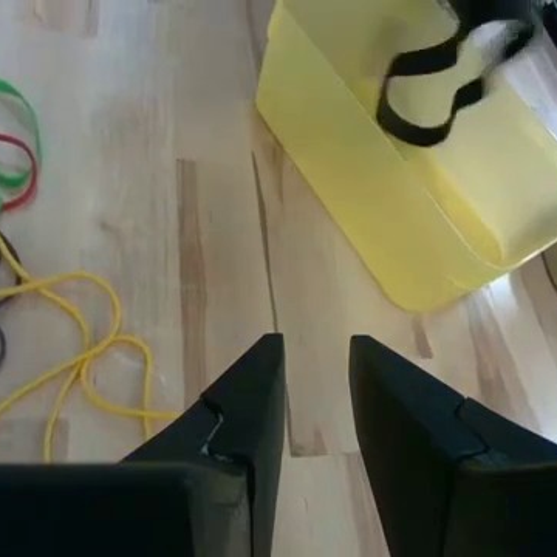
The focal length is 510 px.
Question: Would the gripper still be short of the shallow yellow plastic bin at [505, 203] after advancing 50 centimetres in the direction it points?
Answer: No.

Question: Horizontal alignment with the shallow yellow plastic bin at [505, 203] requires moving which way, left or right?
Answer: Right.

